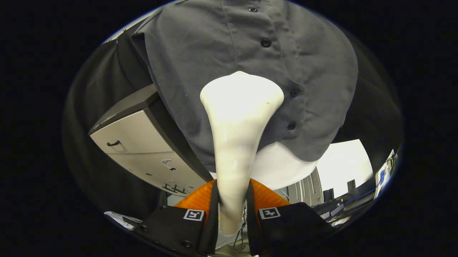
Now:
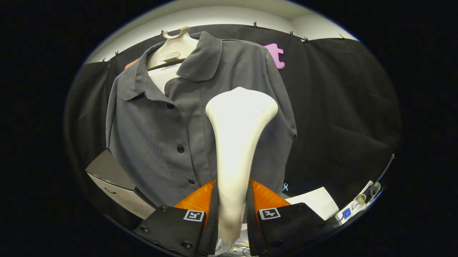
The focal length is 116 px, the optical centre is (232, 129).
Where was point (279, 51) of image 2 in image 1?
out of view
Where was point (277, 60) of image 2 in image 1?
out of view
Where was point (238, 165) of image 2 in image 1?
moved
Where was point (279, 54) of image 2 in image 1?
out of view
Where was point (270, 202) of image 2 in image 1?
on the gripper
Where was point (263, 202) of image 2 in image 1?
on the gripper
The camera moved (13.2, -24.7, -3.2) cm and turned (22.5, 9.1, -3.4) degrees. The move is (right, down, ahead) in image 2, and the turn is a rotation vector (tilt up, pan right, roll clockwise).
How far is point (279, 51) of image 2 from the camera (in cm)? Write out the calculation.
Match in image 1: out of view, so can't triangulate
Depth ≈ 65.7 cm
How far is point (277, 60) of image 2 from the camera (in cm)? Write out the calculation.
Match in image 1: out of view, so can't triangulate
Depth ≈ 70.0 cm
